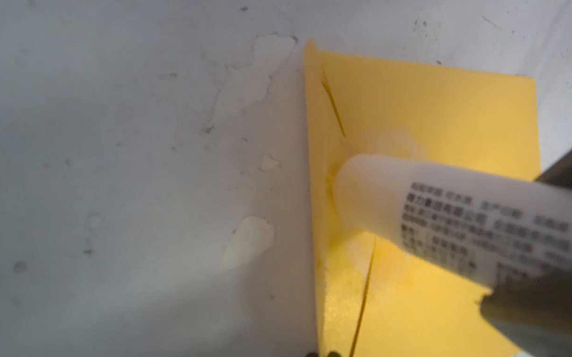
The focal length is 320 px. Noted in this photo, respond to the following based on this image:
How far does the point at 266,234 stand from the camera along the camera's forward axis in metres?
0.096

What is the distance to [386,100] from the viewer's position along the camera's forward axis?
0.108 m

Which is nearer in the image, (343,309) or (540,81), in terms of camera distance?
(343,309)

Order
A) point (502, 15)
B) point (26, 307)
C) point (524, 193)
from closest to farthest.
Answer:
point (524, 193) < point (26, 307) < point (502, 15)

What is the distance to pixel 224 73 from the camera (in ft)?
0.315

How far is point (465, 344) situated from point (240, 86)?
11.8cm

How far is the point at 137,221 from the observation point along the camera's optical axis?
0.087 meters

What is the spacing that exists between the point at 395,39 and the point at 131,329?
0.119 metres

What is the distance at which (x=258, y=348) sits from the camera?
3.64 inches

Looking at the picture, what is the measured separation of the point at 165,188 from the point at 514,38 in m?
0.153

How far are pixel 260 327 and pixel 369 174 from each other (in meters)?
0.053

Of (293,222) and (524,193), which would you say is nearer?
(524,193)

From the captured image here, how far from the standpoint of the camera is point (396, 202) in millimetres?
79

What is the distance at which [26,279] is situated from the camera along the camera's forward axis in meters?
0.080

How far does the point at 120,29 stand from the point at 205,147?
3.5cm

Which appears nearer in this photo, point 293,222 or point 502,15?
point 293,222

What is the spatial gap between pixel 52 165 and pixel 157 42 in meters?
0.039

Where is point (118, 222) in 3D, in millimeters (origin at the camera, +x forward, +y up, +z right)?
(86, -11, -42)

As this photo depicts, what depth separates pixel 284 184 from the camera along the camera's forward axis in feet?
0.321

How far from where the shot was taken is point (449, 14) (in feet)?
0.397

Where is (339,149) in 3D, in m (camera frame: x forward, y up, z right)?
(0.102, 0.009, 0.018)

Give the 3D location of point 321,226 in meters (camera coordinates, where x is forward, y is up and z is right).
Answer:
(0.099, -0.015, 0.012)

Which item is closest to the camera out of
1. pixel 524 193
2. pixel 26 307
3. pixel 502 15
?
pixel 524 193
